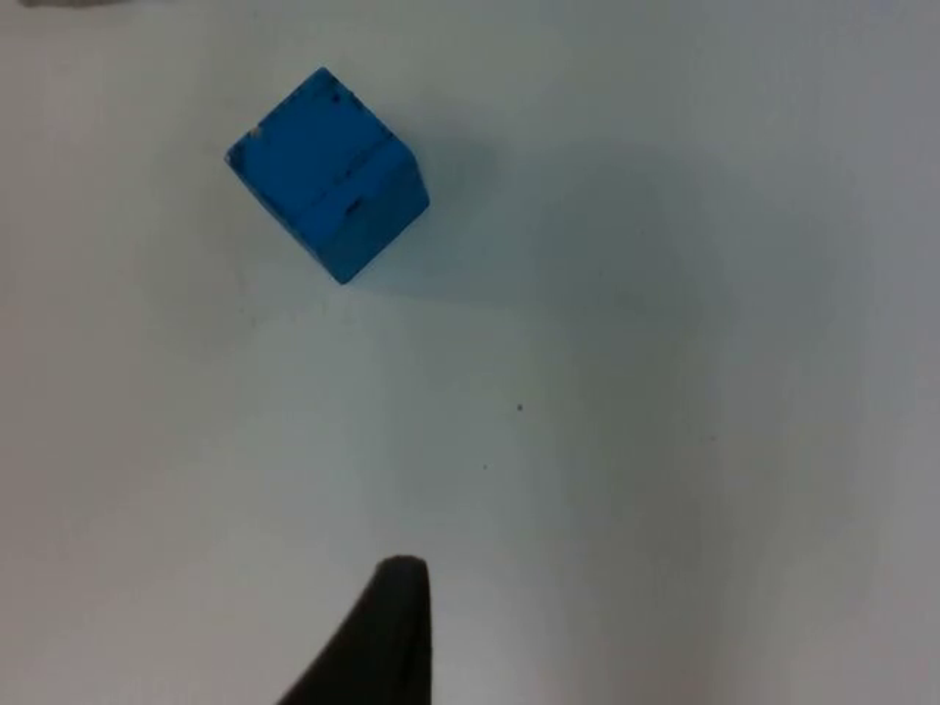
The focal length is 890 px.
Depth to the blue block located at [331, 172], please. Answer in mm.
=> About 315 mm
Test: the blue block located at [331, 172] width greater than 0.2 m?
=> No
